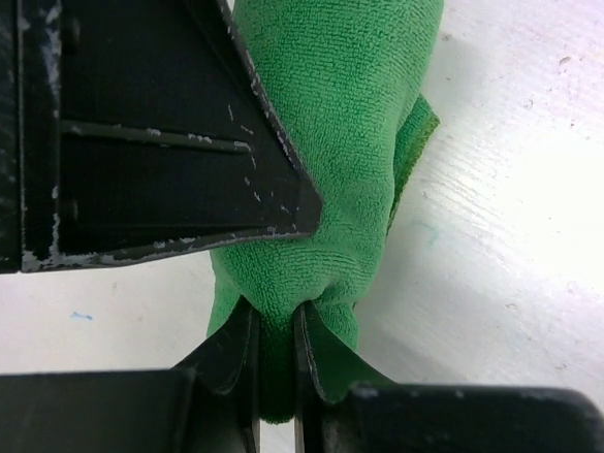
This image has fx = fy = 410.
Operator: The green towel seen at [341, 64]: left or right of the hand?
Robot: right
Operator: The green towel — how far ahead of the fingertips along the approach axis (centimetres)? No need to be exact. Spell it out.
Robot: five centimetres
